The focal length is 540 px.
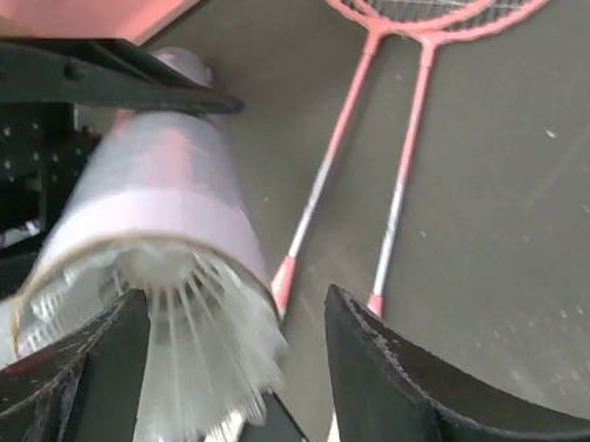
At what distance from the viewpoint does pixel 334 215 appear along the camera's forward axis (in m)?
0.484

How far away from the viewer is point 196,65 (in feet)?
1.447

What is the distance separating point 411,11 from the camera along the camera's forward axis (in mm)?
463

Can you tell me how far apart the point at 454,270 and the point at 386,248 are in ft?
0.188

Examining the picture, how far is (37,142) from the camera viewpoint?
23.8 centimetres

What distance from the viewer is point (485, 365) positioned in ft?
1.468

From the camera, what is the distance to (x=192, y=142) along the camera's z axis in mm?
205

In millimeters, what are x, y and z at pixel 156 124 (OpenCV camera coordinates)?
(-57, -40, 218)

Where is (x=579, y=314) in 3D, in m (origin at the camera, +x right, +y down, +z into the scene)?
(0.218, 0.072, 0.431)

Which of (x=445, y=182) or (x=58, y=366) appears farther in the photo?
(x=445, y=182)

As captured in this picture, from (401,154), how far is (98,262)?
1.225 feet

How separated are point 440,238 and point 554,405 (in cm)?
15.5

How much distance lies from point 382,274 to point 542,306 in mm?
125

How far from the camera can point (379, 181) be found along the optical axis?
0.475m

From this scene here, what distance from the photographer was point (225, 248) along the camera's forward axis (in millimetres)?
130

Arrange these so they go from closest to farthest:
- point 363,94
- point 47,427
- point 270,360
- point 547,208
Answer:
point 47,427 → point 270,360 → point 547,208 → point 363,94

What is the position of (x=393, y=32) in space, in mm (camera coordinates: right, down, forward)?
(83, -160, 465)

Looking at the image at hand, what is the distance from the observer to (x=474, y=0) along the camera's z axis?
44.9 centimetres

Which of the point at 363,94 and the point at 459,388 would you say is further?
the point at 363,94

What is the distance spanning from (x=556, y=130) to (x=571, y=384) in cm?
19.8

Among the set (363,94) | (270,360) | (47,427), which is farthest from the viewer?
(363,94)

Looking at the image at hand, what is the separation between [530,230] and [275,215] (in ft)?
0.697

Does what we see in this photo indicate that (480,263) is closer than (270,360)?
No
